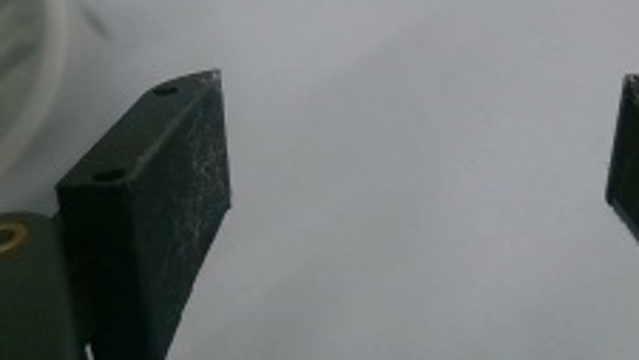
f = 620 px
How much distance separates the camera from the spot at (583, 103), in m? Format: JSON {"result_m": 0.197}
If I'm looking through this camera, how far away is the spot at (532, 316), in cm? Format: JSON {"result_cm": 17.6}
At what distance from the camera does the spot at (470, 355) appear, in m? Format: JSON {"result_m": 0.172}
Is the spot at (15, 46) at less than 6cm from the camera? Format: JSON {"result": false}
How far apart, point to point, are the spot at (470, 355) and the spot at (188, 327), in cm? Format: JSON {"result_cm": 7.8}
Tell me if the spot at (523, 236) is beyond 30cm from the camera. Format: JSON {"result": false}
